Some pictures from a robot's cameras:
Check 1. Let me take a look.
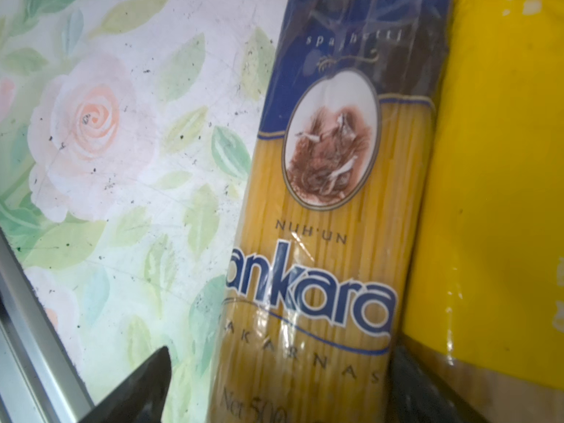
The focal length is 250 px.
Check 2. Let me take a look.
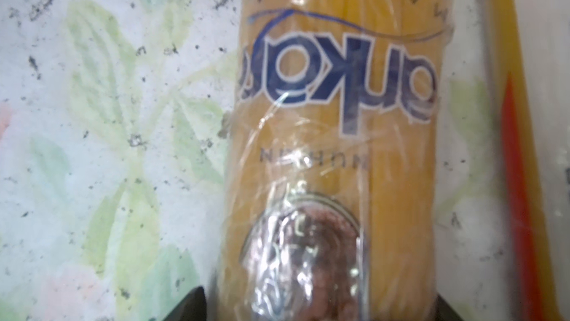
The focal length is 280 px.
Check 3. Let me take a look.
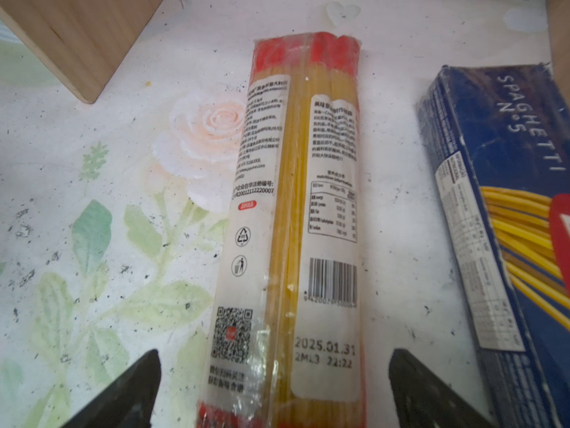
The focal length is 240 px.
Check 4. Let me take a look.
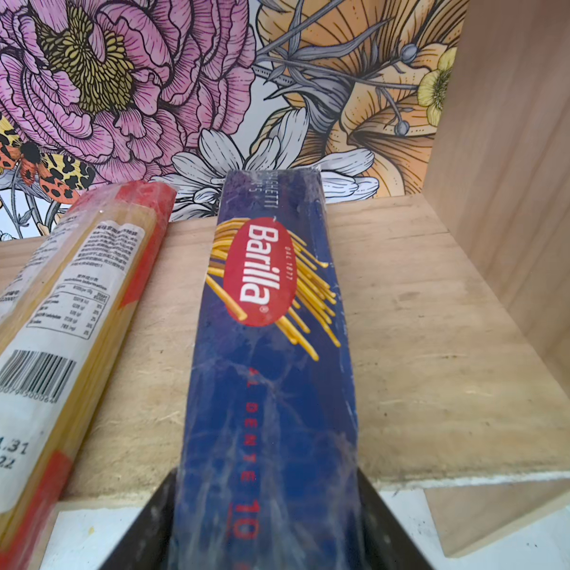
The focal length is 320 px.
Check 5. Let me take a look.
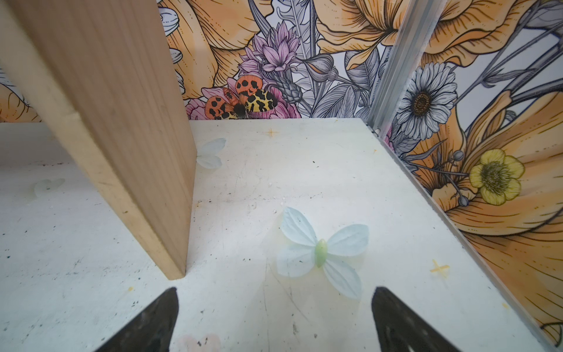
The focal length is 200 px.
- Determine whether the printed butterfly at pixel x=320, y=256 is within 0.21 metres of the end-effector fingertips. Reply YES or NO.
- YES
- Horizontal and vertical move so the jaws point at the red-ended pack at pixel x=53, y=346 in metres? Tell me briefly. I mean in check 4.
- Approximately 0.097 metres left and 0.003 metres up.
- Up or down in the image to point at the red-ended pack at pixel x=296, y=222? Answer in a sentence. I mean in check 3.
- Nudge it up.
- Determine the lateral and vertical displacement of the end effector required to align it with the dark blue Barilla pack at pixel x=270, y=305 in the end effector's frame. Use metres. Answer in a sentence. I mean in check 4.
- 0.004 metres right and 0.036 metres up should do it.
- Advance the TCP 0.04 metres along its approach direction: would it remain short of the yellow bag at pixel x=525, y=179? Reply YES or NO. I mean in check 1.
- NO
